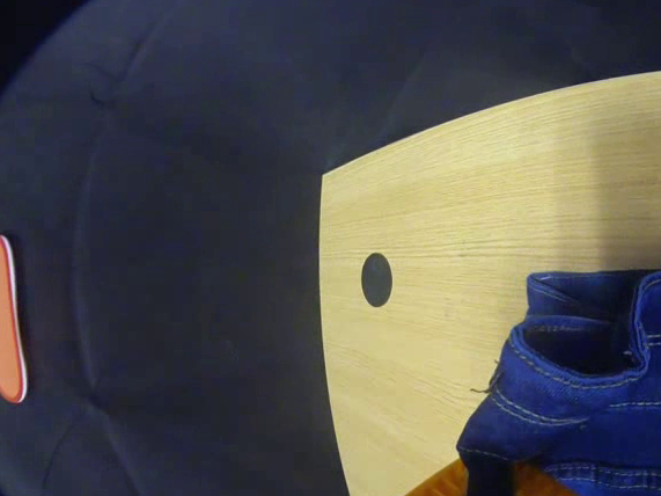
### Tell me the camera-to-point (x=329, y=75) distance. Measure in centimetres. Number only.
49.3

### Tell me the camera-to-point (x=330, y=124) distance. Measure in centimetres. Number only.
54.2

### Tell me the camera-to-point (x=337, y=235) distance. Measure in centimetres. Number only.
51.1

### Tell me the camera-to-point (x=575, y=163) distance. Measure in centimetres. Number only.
20.0

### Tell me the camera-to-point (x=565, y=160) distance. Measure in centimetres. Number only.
20.8

